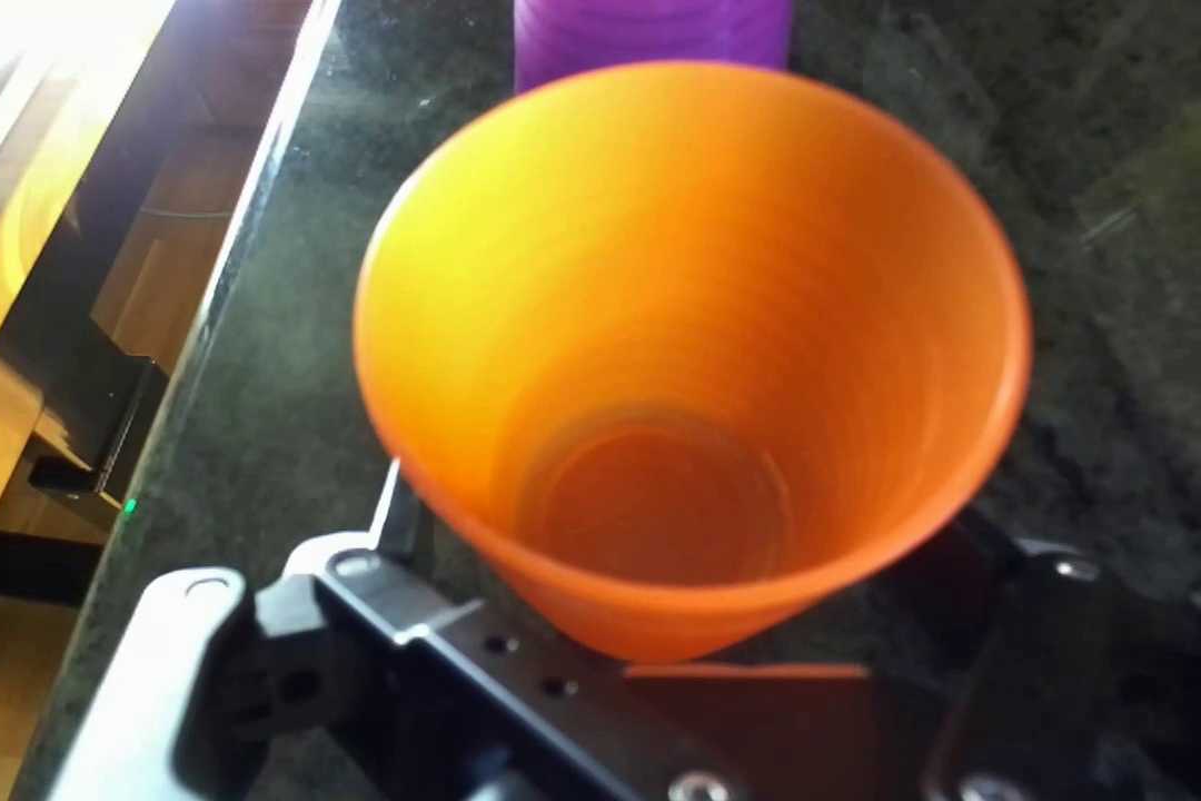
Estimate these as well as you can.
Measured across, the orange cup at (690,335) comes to 7.4 cm.
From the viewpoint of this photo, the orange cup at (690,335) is 15.7 cm away.
